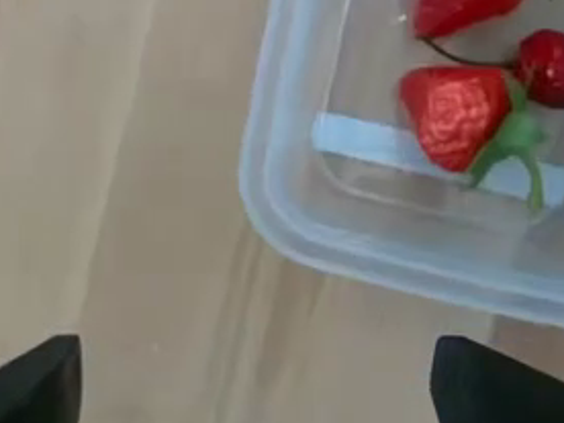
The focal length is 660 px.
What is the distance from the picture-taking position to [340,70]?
0.22 m

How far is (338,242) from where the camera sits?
172mm

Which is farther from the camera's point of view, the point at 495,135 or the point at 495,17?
the point at 495,17

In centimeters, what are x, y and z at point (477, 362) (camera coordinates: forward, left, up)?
(9.6, -2.7, -2.2)

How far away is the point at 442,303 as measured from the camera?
227mm

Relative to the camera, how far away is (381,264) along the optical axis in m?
0.17

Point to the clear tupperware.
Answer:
(370,231)

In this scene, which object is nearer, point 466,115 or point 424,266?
point 424,266

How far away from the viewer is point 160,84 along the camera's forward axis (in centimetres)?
22.1

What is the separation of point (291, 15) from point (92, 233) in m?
0.10

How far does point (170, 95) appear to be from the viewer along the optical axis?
0.22 metres

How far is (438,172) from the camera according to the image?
223 mm

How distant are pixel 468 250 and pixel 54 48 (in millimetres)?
153

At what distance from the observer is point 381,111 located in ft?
0.73

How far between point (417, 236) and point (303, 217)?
0.199ft

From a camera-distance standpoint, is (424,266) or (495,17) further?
(495,17)

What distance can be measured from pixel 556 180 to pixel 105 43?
0.15 metres

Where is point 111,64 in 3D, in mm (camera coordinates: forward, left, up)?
(220, 57, 49)
